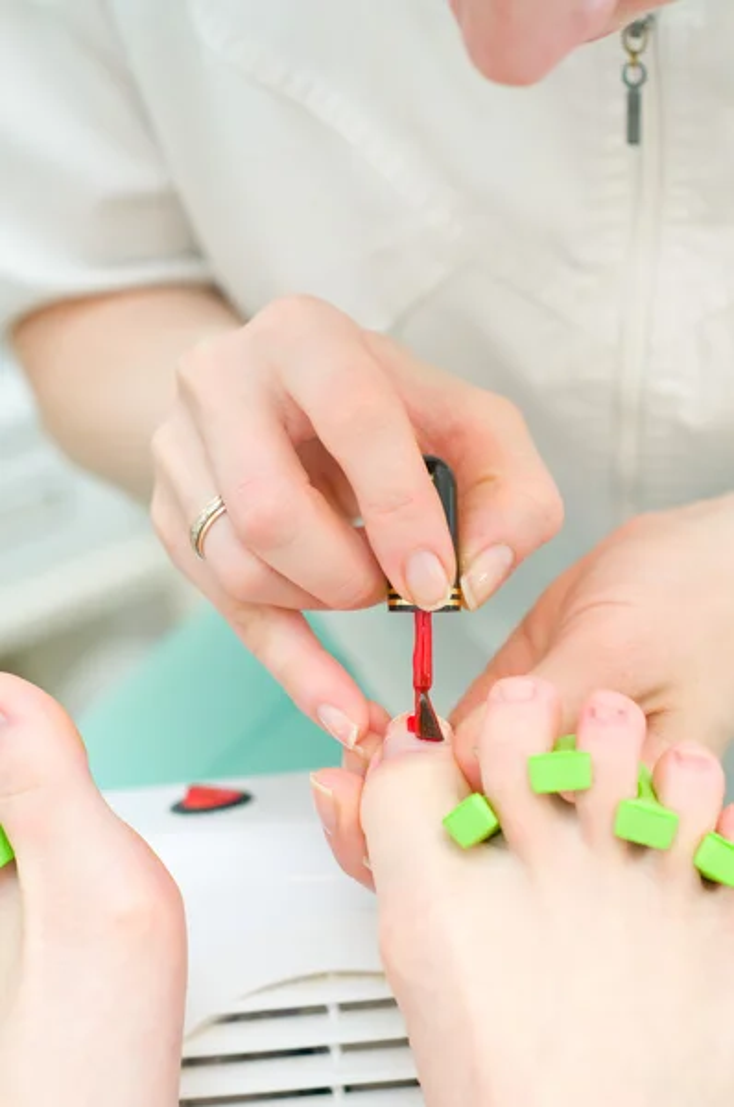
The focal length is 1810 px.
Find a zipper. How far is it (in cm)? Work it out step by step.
Pixel: (640, 253)
Edges: (629, 515), (648, 17)
Apparent size = √((648 − 629)² + (515 − 17)²) = 498 px
Actual size ≈ 18.0 cm
Distance from the camera = focal length × actual size ÷ apparent size = 1810 × 18.0 ÷ 498 = 65.4 cm
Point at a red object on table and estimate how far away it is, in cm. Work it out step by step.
Pixel: (209, 799)
Edges: (174, 805), (249, 796)
Apparent size = √((249 − 174)² + (805 − 796)²) = 76 px
Actual size ≈ 2.8 cm
Distance from the camera = focal length × actual size ÷ apparent size = 1810 × 2.8 ÷ 76 = 66.7 cm
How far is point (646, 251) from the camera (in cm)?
64.9
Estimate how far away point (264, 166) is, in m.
0.696
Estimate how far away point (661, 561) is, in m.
0.650
